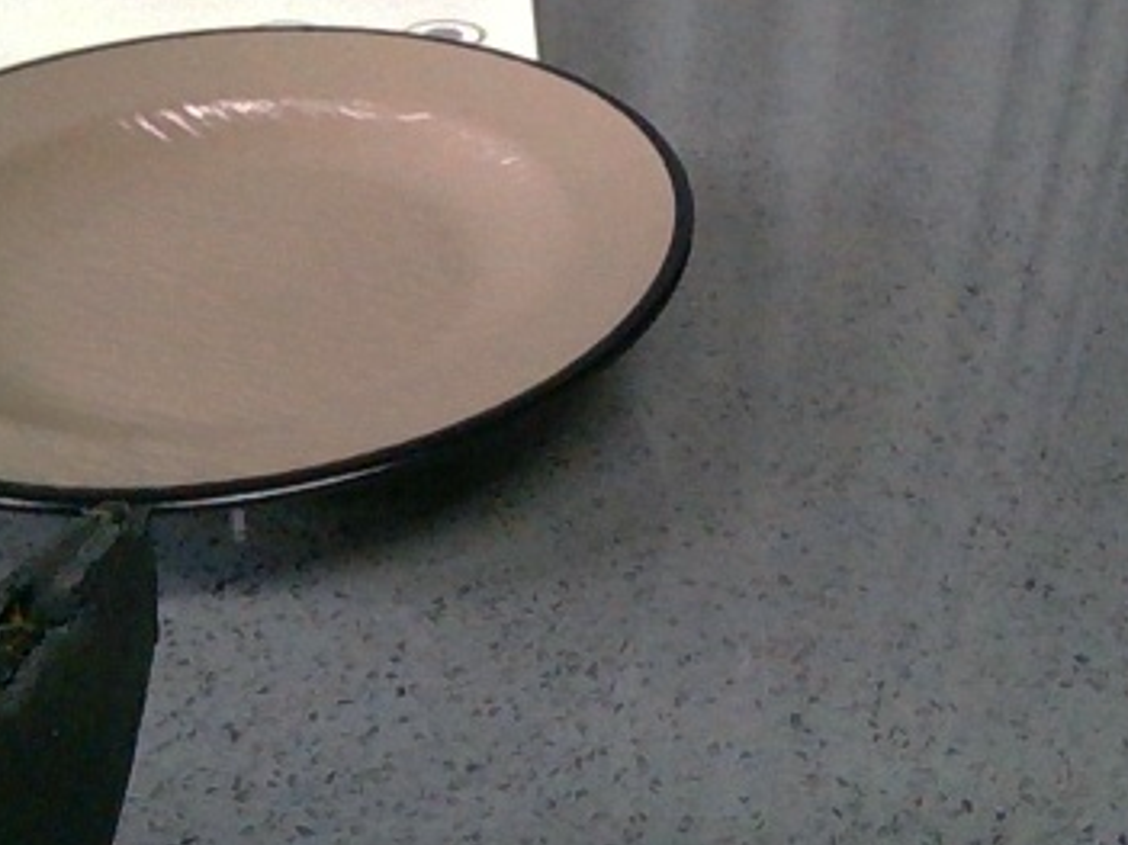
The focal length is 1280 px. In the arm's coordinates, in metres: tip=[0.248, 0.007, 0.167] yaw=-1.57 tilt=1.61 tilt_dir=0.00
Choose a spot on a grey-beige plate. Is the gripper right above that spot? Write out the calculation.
Grey-beige plate: at (197, 258)
Going straight down, the gripper lands: below the image
Gap right in the image ≈ -0.104 m
Gap up in the image ≈ 0.226 m
Image right, in the arm's axes = (cos(yaw), sin(yaw)) = (cos(-1.57), sin(-1.57)) = (0.001, -1.000)
Image up, in the arm's axes = (-sin(yaw), cos(yaw)) = (1.000, 0.001)
Move = gap right · image right + gap up · image up = -0.104 · (0.001, -1.000) + 0.226 · (1.000, 0.001) = (0.226, 0.104) m
New position = tip + move = (0.248, 0.007) + (0.226, 0.104) = (0.474, 0.111) m
Length of the move = √(0.226² + 0.104²) = 0.249 m
Lined up (within 0.02 m)? 0.249 ≥ 0.02, so no
